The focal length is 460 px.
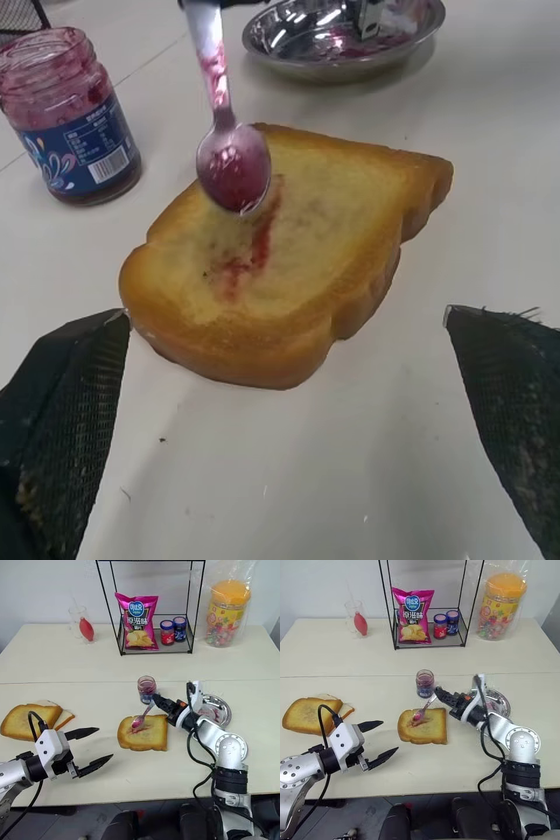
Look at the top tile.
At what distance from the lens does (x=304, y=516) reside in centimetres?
14.6

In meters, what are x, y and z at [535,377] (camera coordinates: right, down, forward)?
(0.039, 0.015, 0.073)

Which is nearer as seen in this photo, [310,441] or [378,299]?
[310,441]

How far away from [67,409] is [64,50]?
8.48 inches

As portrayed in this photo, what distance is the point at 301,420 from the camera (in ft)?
0.550

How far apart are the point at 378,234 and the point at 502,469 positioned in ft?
0.405

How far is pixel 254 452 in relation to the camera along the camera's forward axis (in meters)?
0.161

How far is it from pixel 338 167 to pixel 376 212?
0.036m

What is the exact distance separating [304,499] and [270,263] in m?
0.088

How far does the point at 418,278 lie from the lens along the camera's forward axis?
0.205m

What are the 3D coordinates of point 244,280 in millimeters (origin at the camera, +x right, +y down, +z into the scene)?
(-14, 0, 185)

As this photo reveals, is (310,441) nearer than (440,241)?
Yes

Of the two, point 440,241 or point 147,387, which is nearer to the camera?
point 147,387

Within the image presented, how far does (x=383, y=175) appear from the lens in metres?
0.214

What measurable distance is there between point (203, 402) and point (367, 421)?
0.061 meters

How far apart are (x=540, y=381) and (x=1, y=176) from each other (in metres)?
0.337

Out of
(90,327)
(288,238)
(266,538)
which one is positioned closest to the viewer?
(90,327)

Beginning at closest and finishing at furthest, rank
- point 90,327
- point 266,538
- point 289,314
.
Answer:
point 90,327 → point 266,538 → point 289,314

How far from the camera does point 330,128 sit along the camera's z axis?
0.288 meters

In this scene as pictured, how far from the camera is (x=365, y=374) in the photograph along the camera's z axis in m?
0.177

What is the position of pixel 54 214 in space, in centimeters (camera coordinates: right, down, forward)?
(-13.4, -3.9, 26.8)

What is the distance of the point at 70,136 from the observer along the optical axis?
23.3 cm

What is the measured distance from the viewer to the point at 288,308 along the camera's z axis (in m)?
0.173
